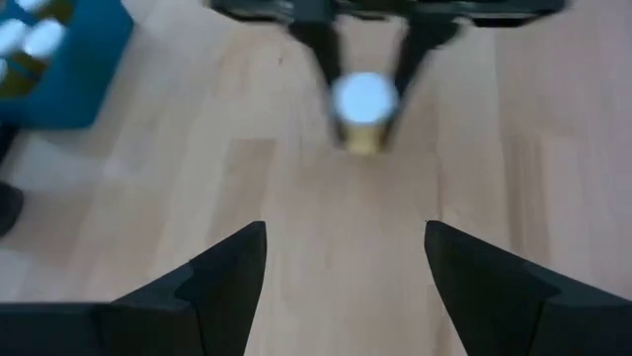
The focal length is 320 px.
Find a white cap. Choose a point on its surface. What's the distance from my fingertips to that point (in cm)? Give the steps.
Where the fingertips would meet: at (348, 237), depth ≈ 11.0 cm
White cap: at (365, 93), depth ≈ 15.1 cm
Forward = object depth - fingertip depth = 15.1 - 11.0 = 4.1 cm
Right of the fingertips ≈ 1.2 cm
Down from the fingertips ≈ -6.0 cm
Total distance = √(forward² + right² + down²) = √(4.1² + 1.2² + (-6.0)²) = 7.4 cm
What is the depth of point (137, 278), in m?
0.277
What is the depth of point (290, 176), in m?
0.277
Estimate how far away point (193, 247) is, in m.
0.275
